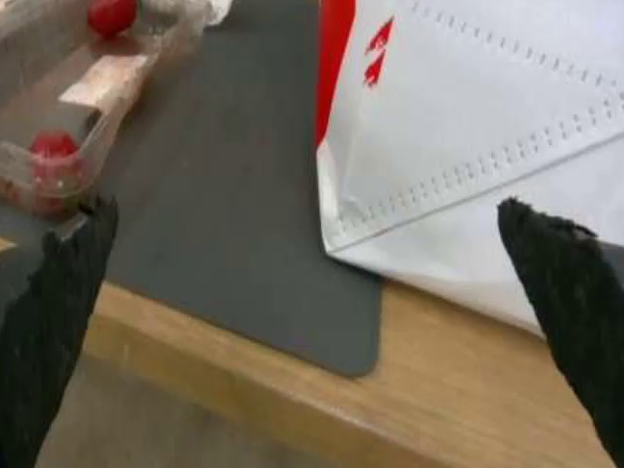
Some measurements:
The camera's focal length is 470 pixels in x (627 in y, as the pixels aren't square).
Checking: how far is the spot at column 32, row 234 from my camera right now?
20.0 centimeters

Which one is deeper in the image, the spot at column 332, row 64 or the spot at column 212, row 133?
the spot at column 212, row 133

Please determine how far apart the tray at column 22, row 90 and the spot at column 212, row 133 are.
11.2 centimeters

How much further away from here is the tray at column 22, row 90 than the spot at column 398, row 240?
3.5 centimeters

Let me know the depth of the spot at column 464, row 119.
19.6 centimeters

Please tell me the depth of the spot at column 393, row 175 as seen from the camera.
21.4 centimeters

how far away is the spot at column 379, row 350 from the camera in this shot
20.8 centimeters

